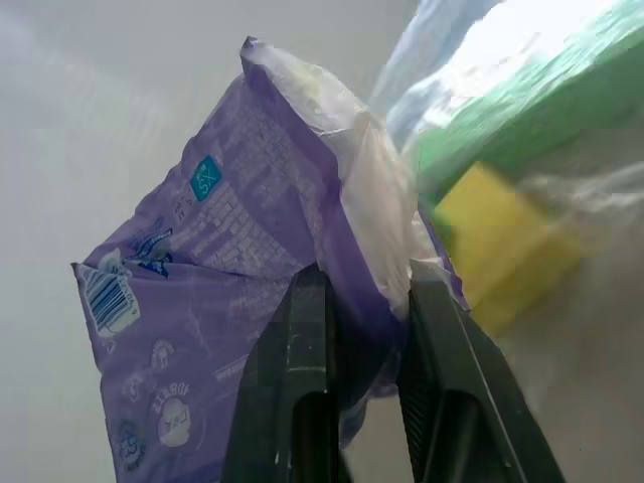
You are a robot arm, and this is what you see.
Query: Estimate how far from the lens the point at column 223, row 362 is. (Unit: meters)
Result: About 0.118 m
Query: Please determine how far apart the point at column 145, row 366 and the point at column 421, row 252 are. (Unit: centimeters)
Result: About 10.8 cm
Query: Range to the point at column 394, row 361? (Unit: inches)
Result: About 3.0 in
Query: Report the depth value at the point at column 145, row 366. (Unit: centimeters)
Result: About 13.8 cm
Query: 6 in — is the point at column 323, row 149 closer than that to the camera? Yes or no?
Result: Yes
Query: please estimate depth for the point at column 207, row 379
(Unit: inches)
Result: About 4.7 in
